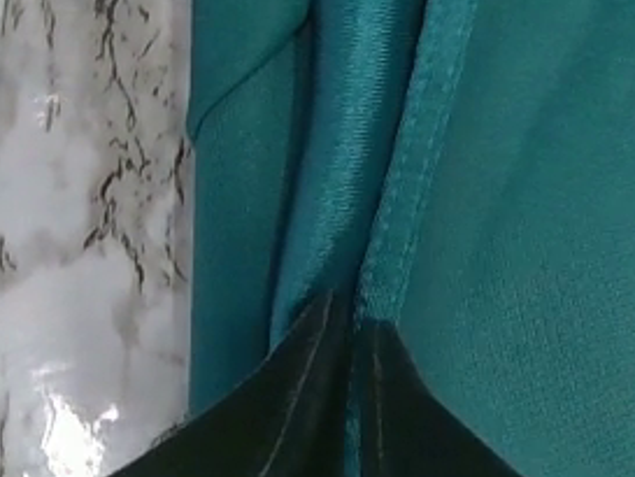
Estimate the depth separation of pixel (17, 322) relative to pixel (305, 350). (Unit: cm) A rough figure will do. Spell it out.
Answer: three centimetres
Need depth of pixel (157, 222) from the camera. (Unit: cm) A rough figure will do. Spell it out.
Answer: fifteen centimetres
What's the as-the-crow-flies distance from pixel (526, 219) to pixel (52, 203)? (Unit: cm) A rough figure will do. Spell it out.
Answer: eight centimetres
If you measured straight from pixel (17, 322) to pixel (305, 350) with a ruler, what would you get? (Unit: cm) A rough figure will do. Spell it out.
Answer: six centimetres
Estimate the camera's range to pixel (12, 105). (Unit: cm) A rough figure will do. Spell it out.
Answer: fifteen centimetres
Could you estimate how far pixel (52, 203) is from the camera? (Unit: cm) A rough figure will do. Spell it out.
Answer: fifteen centimetres
Find the distance between pixel (526, 219) and the camera. (Unit: cm) A rough figure will do. Spell it out.
Answer: sixteen centimetres
